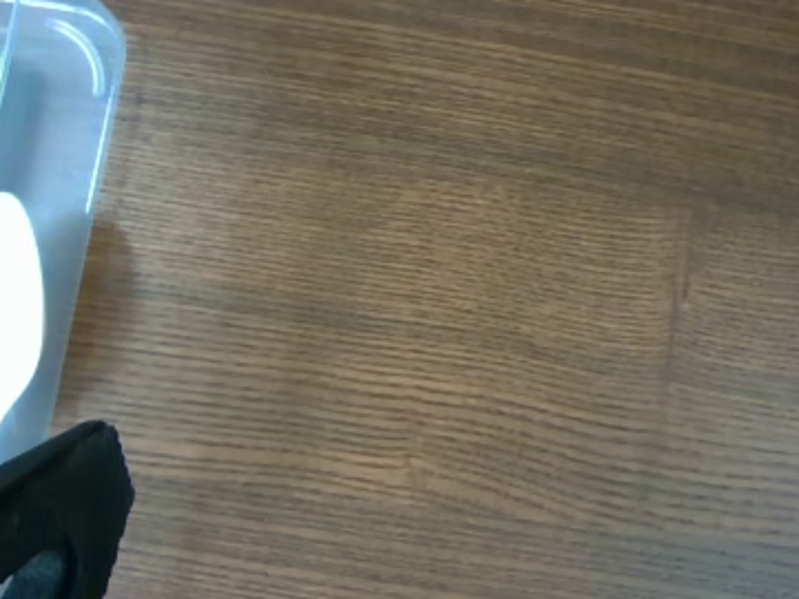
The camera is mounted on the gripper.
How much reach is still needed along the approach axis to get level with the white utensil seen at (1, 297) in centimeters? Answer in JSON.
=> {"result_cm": 9.6}
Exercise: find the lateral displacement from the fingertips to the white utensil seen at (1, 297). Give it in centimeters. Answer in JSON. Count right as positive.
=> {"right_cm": -13.2}
